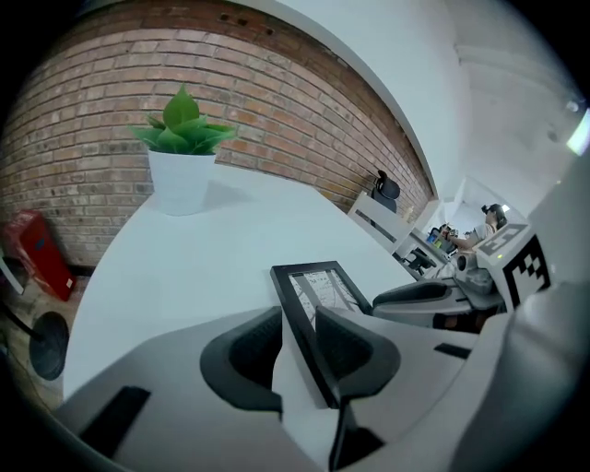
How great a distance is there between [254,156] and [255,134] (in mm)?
96

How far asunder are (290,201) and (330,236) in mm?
176

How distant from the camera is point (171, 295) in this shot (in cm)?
10.4

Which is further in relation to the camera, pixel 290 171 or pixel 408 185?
pixel 408 185

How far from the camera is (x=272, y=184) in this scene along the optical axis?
50.2cm

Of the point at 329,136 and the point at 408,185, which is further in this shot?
the point at 408,185

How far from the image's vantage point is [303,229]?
305 millimetres

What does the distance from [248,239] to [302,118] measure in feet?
2.109

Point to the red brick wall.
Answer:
(91, 138)

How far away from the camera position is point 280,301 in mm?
146

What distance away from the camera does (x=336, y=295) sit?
16.6 centimetres

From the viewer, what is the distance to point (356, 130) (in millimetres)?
656

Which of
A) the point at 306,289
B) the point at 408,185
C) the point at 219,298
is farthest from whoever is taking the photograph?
the point at 408,185

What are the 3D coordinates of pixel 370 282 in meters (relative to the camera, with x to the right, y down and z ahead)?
(0.134, 0.082, 0.233)

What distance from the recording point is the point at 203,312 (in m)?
0.108

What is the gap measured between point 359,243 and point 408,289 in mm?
225

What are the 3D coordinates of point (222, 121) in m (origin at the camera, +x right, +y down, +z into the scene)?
(-0.292, -0.458, 0.411)

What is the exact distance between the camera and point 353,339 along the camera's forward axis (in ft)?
0.215
